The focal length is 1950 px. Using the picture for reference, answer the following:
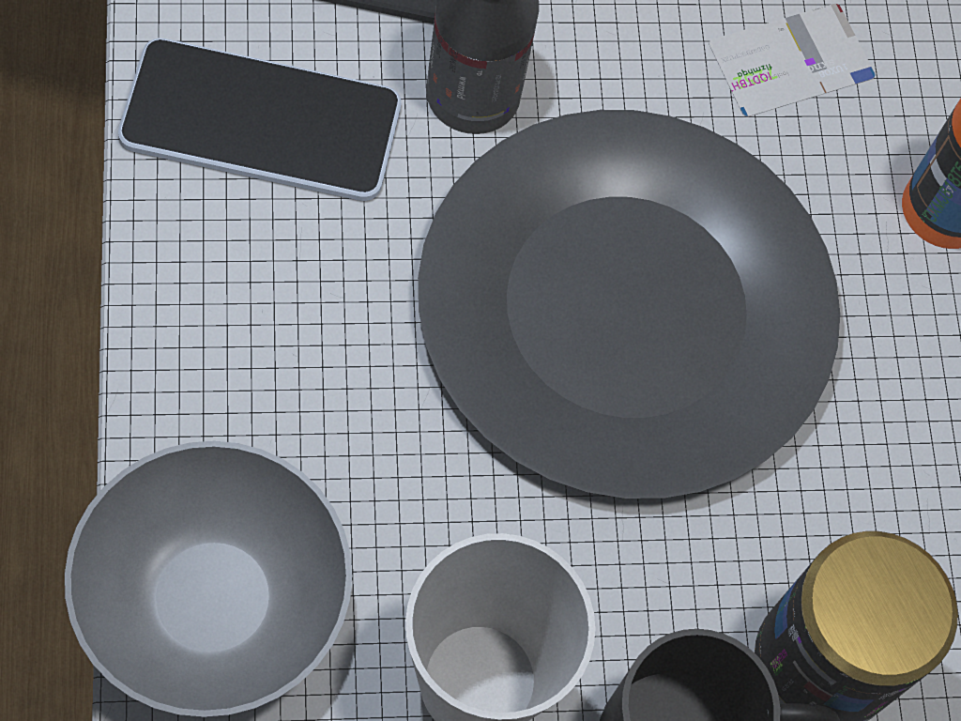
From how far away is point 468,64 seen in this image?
1037 mm

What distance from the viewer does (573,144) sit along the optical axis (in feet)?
3.59

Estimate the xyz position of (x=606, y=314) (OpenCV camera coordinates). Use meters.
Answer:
(0.069, -0.025, 1.064)

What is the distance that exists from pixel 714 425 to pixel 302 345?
225 mm

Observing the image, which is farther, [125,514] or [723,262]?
[723,262]

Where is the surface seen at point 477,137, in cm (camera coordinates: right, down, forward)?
(-0.2, -12.6, 110.4)

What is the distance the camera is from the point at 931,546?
40.69 inches

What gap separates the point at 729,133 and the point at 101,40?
3.195ft

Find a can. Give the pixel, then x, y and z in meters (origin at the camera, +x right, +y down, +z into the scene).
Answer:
(860, 625), at (0.175, 0.122, 0.898)

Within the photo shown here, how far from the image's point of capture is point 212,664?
3.186ft

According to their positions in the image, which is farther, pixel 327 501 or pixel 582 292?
pixel 582 292

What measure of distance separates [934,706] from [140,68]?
1.811 ft

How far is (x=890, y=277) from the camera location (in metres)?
1.09

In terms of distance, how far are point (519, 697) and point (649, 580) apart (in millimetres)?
94

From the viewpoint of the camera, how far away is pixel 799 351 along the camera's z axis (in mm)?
1057

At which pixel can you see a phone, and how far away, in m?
(260,119), 1.087 m

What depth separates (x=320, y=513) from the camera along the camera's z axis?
974mm

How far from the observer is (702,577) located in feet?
3.33

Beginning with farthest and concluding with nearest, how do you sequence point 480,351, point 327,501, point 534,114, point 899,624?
point 534,114 > point 480,351 > point 327,501 > point 899,624
